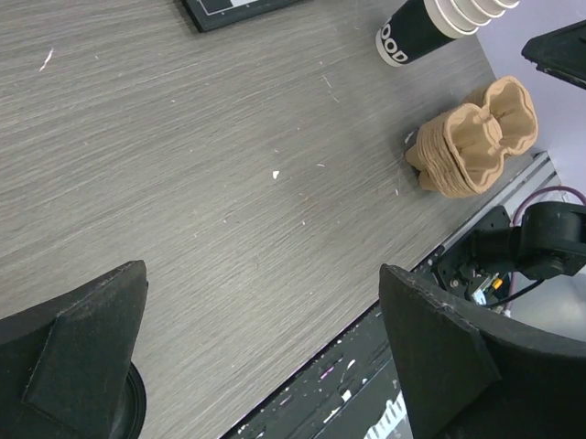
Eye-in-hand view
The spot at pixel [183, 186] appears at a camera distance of 38.0 cm.
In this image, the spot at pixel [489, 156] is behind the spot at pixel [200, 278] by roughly 16.6 cm.
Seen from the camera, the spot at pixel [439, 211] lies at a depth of 57.8 cm.
